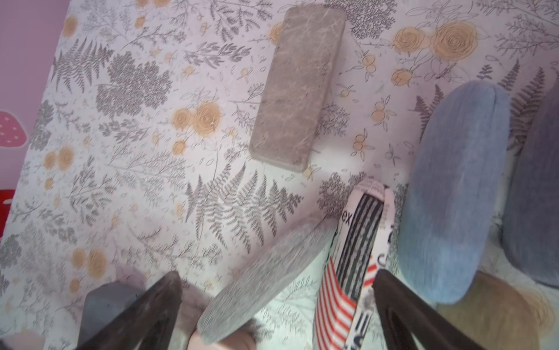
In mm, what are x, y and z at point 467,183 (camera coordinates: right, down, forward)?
(139, 7, 142)

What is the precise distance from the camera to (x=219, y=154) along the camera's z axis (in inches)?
9.65

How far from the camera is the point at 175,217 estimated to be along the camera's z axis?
24.6 cm

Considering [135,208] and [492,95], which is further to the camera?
[135,208]

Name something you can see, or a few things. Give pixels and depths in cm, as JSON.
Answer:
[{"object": "striped case", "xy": [357, 242], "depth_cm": 16.3}]

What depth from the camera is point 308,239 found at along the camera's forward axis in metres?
0.185

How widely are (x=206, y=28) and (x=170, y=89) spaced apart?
0.092 meters

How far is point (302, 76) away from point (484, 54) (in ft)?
0.654

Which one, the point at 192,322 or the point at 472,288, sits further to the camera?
the point at 192,322

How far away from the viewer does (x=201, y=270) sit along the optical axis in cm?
23.4

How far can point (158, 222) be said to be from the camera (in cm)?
24.8

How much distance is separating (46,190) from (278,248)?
1.130ft

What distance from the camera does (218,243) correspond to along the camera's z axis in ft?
0.769

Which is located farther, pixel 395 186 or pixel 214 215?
pixel 214 215

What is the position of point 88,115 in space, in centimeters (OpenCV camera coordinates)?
(-27.0, -7.6, 28.0)

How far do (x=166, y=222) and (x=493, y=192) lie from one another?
1.039ft

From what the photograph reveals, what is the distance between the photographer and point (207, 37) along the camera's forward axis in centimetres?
26.4

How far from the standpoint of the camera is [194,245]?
0.782 feet
